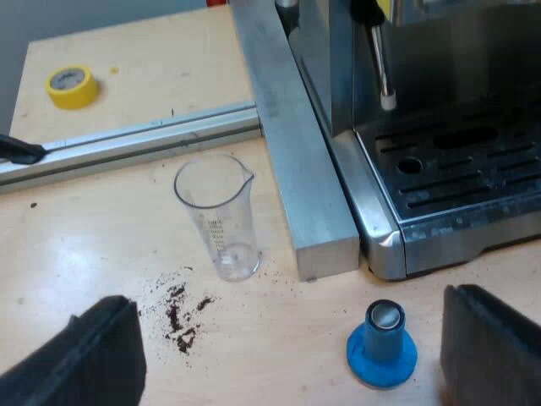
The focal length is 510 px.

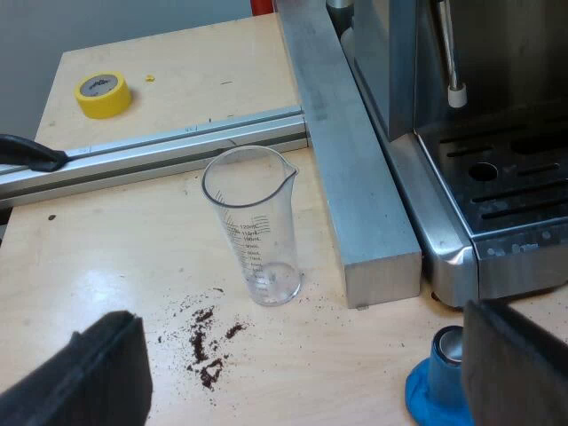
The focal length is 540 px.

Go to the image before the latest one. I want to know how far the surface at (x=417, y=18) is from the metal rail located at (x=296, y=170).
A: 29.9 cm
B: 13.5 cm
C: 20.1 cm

C

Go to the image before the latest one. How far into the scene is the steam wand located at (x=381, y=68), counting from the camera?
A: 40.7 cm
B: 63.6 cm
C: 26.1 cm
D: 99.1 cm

A

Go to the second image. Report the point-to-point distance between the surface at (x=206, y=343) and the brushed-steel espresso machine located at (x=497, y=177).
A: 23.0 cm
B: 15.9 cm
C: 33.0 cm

A

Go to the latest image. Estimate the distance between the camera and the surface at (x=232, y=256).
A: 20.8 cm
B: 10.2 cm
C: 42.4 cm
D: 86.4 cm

C

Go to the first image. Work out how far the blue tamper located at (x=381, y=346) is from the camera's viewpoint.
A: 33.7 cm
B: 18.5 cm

A

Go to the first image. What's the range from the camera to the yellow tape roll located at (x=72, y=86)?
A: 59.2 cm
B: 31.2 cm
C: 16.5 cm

A

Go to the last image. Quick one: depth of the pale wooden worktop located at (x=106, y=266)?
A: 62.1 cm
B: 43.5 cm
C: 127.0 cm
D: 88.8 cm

B

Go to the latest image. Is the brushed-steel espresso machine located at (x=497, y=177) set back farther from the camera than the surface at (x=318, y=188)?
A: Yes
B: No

B

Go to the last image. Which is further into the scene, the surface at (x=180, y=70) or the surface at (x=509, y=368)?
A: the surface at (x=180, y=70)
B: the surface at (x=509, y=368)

A

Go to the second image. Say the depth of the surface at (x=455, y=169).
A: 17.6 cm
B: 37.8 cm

B

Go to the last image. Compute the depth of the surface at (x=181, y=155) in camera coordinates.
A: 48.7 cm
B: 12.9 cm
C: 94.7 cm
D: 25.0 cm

A

